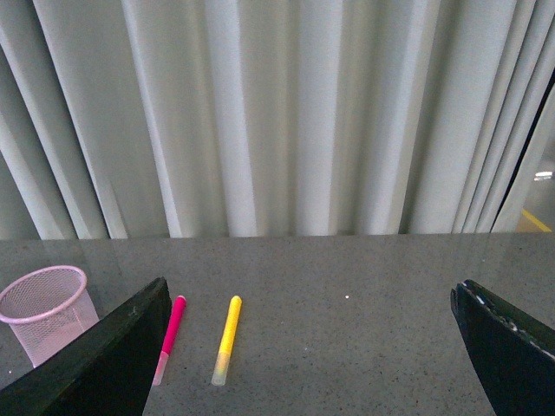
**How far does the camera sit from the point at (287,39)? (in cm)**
About 53.7 centimeters.

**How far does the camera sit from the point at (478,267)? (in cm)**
About 56.6 centimeters.

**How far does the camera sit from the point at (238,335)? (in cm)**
About 45.1 centimeters.

